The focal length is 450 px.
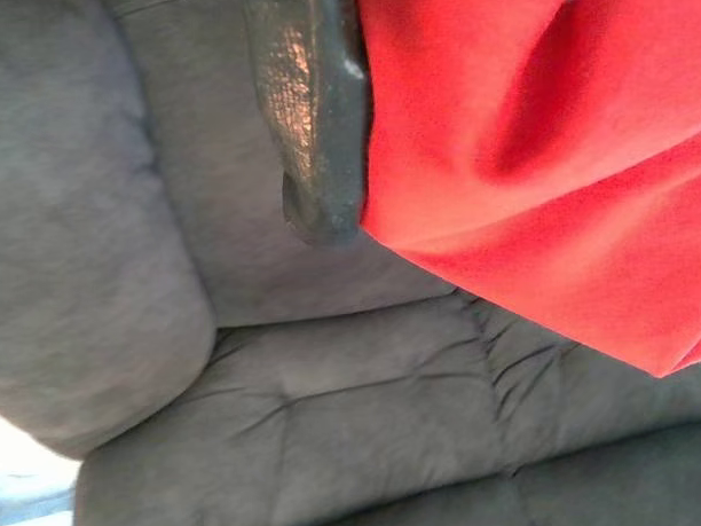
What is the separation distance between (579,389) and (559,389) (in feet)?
0.125

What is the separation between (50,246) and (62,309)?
0.269 ft

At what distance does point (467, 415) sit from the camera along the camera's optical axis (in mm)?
814

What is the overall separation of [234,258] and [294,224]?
505 mm

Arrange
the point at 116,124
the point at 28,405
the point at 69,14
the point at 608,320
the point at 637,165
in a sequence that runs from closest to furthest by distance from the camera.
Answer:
the point at 637,165
the point at 608,320
the point at 69,14
the point at 116,124
the point at 28,405

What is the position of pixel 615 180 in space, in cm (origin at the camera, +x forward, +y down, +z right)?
(7.2, -1.3, 4.3)

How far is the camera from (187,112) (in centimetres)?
40.8

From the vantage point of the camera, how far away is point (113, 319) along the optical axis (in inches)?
18.25

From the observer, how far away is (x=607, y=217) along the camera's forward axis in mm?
76

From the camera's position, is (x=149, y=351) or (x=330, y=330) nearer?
(x=149, y=351)

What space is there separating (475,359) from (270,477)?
0.418 metres

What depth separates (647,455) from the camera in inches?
32.89

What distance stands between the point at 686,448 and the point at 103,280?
3.373ft

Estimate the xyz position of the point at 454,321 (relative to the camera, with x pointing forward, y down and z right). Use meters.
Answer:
(0.850, 0.111, 0.196)

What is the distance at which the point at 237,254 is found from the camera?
22.18 inches

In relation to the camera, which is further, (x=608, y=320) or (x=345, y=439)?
(x=345, y=439)

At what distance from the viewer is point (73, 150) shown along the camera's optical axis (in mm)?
325

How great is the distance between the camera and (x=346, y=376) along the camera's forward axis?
766 mm

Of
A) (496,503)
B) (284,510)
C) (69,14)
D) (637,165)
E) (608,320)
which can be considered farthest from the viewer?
(496,503)

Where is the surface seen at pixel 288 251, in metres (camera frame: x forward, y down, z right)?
(0.579, -0.015, -0.080)

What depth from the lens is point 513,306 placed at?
0.304ft

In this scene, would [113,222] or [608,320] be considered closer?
[608,320]

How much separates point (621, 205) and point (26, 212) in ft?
1.243
